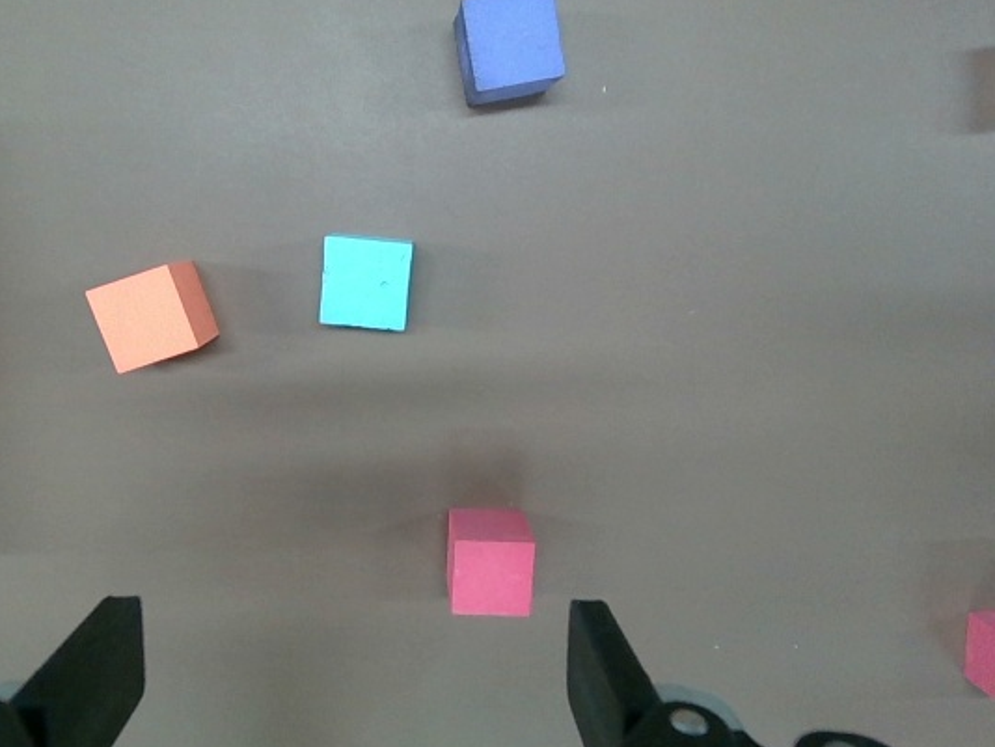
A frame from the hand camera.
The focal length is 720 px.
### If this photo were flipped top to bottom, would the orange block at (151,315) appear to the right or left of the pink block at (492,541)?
left

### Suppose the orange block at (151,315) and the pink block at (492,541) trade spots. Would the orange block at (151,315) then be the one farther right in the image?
yes

